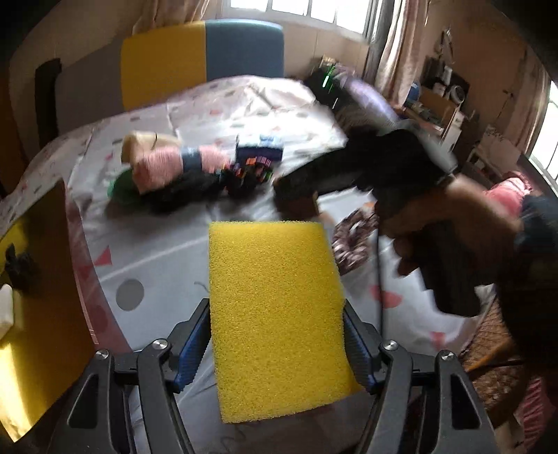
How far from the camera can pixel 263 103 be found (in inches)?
19.48

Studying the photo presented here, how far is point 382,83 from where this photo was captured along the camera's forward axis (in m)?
1.103

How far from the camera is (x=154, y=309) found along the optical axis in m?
0.160

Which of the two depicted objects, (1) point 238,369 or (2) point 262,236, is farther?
(2) point 262,236

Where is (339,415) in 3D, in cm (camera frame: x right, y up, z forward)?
(5.1, -13.4, 12.3)

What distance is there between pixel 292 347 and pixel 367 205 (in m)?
0.253

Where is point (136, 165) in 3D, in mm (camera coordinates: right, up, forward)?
(-167, 95, 208)

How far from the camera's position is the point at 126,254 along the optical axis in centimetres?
19.0

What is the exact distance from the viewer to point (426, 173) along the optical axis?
0.302 feet

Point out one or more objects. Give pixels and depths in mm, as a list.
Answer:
- yellow sponge [272, 271]: 109 mm
- patterned tablecloth [157, 258]: 193 mm

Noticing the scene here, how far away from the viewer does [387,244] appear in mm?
240

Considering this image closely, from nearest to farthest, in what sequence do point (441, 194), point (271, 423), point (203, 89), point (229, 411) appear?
1. point (229, 411)
2. point (441, 194)
3. point (271, 423)
4. point (203, 89)

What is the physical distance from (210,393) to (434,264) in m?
0.185

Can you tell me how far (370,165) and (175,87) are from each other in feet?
3.135

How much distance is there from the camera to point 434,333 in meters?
0.169

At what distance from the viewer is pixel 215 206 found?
0.816 feet

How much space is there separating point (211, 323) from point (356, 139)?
0.132 m

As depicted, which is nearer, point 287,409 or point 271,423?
point 287,409
